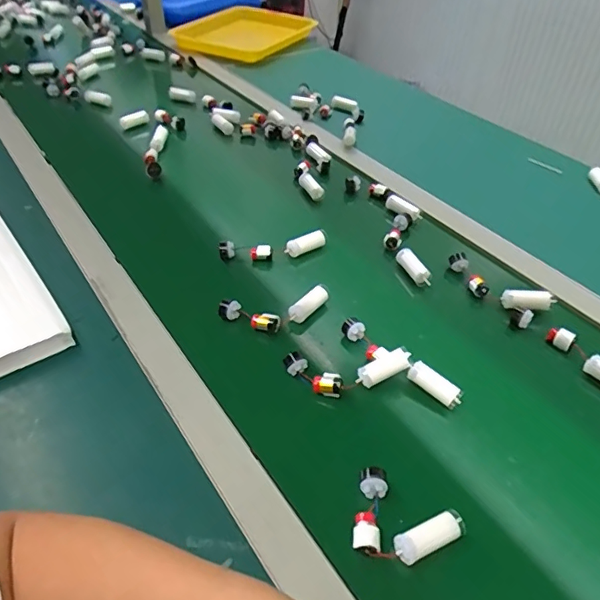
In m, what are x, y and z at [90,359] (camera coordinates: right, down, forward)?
(-0.212, 0.060, 0.517)

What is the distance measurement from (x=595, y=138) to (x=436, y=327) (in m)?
2.04

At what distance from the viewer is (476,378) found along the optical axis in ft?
1.71

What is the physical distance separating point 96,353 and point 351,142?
552 millimetres

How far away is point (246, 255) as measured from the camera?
657 mm

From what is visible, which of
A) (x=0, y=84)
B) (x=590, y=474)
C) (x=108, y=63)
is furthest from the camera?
(x=108, y=63)

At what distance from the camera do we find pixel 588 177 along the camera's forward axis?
795 millimetres

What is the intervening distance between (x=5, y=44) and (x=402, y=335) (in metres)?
1.34

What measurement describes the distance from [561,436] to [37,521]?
1.426 ft

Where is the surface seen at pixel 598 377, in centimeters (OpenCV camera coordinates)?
(29.9, 7.8, 51.5)

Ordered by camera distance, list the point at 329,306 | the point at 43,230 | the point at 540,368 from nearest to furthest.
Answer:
the point at 540,368
the point at 329,306
the point at 43,230

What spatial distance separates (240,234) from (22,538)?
82.3 cm

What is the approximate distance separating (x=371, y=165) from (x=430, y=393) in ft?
1.40

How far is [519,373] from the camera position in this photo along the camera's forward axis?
0.53 meters

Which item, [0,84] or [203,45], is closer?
[0,84]

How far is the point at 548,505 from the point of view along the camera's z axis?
16.88 inches

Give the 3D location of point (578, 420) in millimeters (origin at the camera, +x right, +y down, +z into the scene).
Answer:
(266, 115, 490)

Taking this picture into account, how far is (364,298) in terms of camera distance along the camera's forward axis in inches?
24.15

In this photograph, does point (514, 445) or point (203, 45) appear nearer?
point (514, 445)

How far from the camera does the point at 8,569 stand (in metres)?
0.30

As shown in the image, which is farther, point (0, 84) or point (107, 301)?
point (0, 84)

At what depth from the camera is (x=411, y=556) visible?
381 mm

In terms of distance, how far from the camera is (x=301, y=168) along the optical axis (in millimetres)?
799
